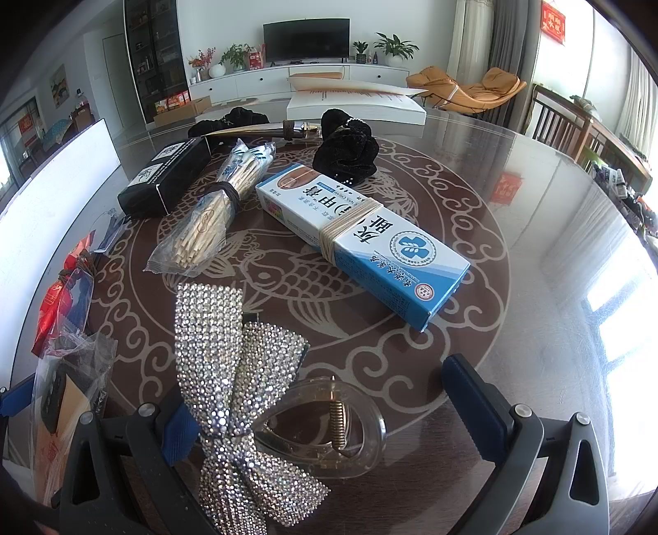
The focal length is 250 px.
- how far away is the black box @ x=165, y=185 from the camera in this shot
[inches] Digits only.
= 6.8
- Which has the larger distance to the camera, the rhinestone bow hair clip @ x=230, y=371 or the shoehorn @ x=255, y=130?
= shoehorn
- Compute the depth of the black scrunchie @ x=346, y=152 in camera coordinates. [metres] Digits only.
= 0.182
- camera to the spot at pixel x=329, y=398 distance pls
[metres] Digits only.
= 0.099
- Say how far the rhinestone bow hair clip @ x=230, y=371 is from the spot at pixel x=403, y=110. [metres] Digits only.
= 0.390
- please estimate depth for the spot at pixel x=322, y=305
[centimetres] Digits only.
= 13.6
